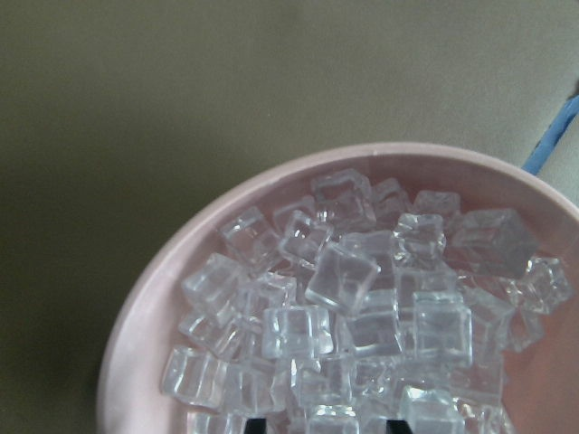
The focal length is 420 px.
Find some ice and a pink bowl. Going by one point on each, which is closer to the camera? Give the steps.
Ice: pixel (345, 276), depth: about 17.1 cm
Pink bowl: pixel (541, 391), depth: about 20.0 cm
Comparison: 17.1 < 20.0
Answer: ice
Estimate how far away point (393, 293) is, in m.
0.18
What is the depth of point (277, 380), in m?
0.20
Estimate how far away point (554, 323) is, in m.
0.19
